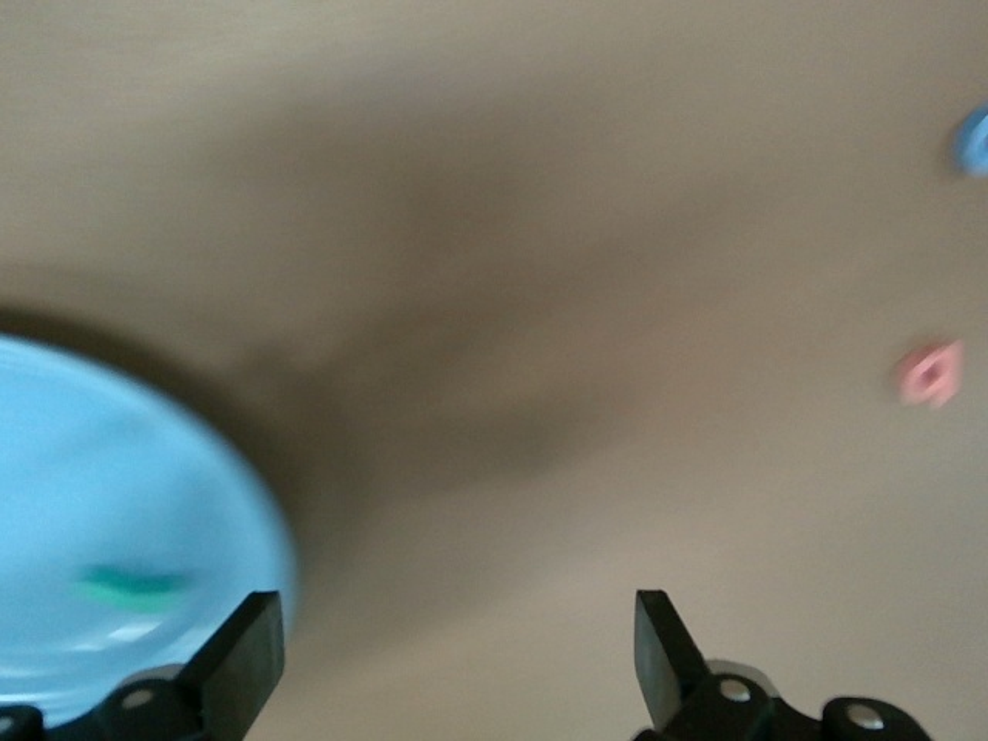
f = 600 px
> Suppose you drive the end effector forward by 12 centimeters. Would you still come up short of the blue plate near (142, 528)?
No.
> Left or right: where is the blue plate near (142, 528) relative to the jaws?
Left.
